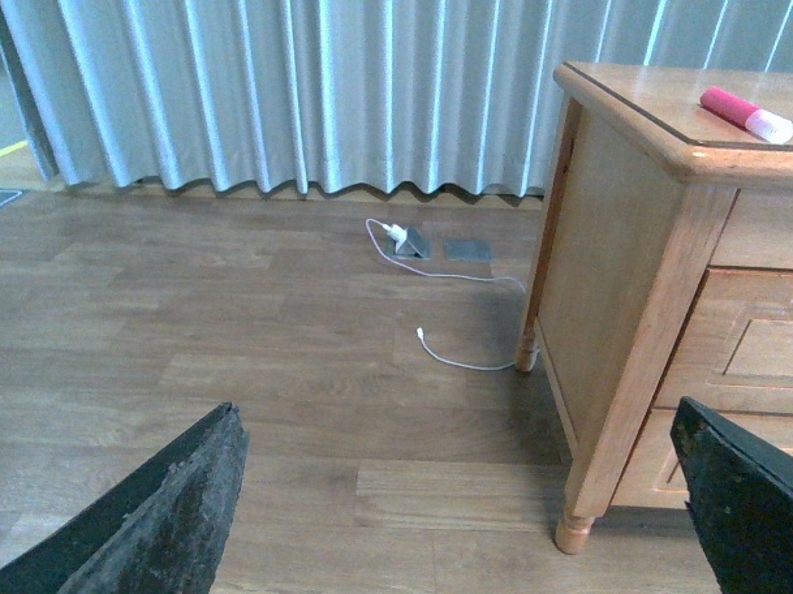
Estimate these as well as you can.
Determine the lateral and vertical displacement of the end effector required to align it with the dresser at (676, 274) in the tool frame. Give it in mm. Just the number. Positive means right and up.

(211, -105)

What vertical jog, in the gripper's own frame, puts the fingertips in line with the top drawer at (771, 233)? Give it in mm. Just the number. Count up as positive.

-69

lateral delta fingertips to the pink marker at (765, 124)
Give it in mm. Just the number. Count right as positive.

249

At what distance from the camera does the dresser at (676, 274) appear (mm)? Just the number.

413

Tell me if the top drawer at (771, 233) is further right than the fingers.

yes

